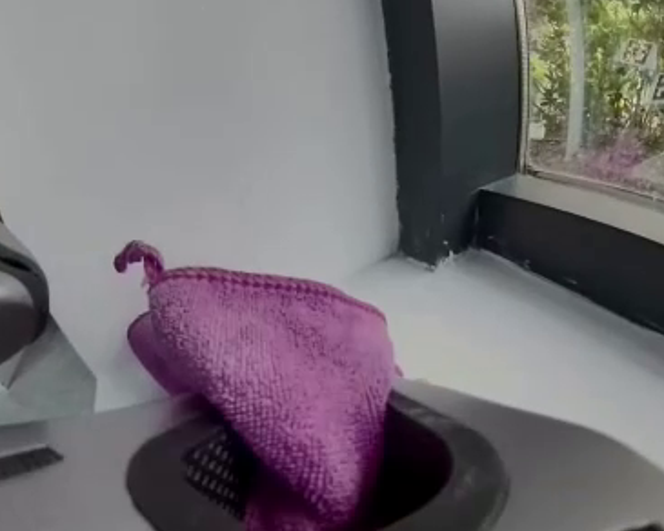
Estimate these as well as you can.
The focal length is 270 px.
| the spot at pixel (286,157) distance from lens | 6.2 inches |
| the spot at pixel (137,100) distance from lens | 4.1 inches |
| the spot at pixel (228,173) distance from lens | 5.7 inches |
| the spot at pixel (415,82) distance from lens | 5.9 inches |
